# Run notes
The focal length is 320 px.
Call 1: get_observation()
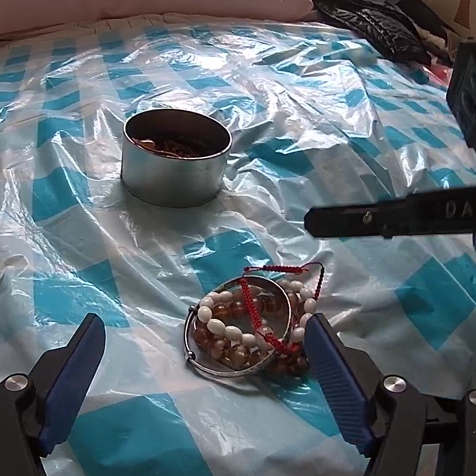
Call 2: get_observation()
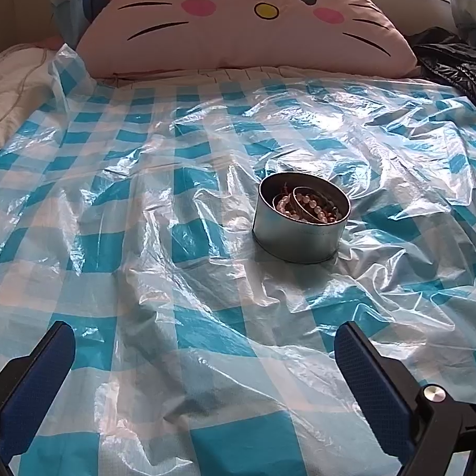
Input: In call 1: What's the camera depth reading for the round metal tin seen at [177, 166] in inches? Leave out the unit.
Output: 9.7
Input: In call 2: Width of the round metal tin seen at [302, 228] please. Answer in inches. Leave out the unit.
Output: 3.5
